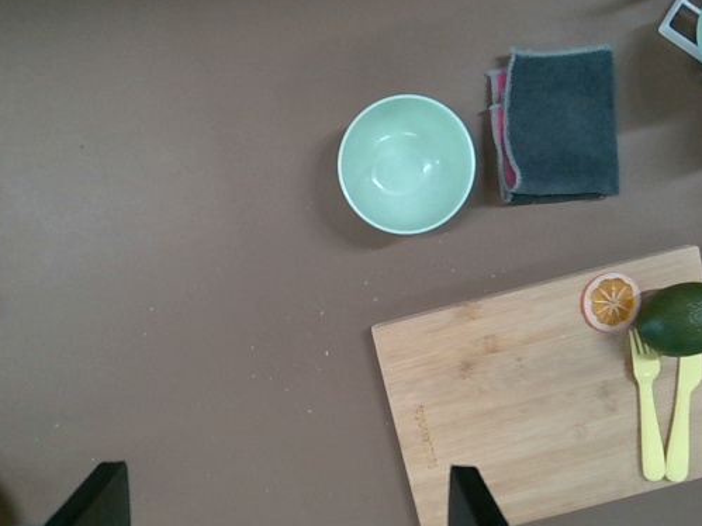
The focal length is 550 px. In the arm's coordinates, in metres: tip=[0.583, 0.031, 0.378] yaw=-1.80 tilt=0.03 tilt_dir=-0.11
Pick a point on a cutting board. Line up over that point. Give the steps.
Cutting board: at (505, 387)
Going straight down, the gripper lands at: (317, 309)
Gap right in the picture ≈ 0.185 m
Gap up in the picture ≈ -0.079 m
Picture right, in the arm's axes = (cos(yaw), sin(yaw)) = (cos(-1.80), sin(-1.80)) = (-0.227, -0.974)
Picture up, in the arm's axes = (-sin(yaw), cos(yaw)) = (0.974, -0.227)
Move = gap right × picture right + gap up × picture up = 0.185 × (-0.227, -0.974) + (-0.079) × (0.974, -0.227) = (-0.119, -0.162) m
Target = tip + move = (0.583, 0.031) + (-0.119, -0.162) = (0.464, -0.131) m
Distance to move = √((-0.119)² + (-0.162)²) = 0.201 m
Lined up before the move (within 0.02 m)? 0.201 ≥ 0.02, so no
